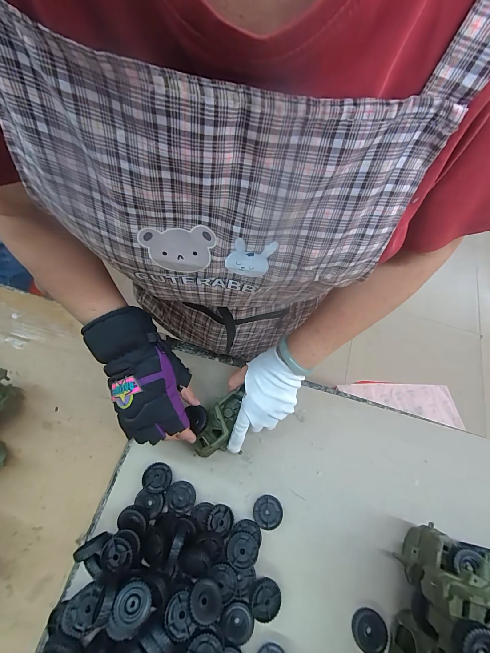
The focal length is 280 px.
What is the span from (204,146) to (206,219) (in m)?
0.05

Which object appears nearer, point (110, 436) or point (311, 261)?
point (311, 261)

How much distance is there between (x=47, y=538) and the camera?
1.333 ft

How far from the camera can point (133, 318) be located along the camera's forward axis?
0.36 meters

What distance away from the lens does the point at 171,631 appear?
0.34 metres

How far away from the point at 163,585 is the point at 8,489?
28.5 centimetres

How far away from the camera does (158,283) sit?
0.24 meters

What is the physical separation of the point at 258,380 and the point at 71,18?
1.200ft

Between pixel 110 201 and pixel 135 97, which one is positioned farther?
pixel 110 201

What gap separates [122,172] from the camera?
15.5cm

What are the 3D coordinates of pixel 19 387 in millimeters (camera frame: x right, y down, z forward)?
(-400, 108, 495)

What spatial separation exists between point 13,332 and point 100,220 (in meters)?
0.52

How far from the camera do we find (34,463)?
1.483ft

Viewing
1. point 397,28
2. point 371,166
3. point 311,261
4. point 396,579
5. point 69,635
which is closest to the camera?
point 397,28

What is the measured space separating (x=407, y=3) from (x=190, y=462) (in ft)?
1.71

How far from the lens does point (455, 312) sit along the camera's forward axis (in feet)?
5.34

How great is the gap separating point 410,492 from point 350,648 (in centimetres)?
21.8

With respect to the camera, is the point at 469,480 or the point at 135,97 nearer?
the point at 135,97

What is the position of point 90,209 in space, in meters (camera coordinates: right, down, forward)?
(-0.099, -0.075, 0.178)

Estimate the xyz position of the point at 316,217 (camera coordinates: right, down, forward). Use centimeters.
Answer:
(4.5, -6.9, 17.8)

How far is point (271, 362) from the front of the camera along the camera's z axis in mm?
398

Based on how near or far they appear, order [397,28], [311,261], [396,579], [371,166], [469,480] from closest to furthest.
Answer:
[397,28] < [371,166] < [311,261] < [396,579] < [469,480]

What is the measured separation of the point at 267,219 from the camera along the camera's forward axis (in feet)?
0.56
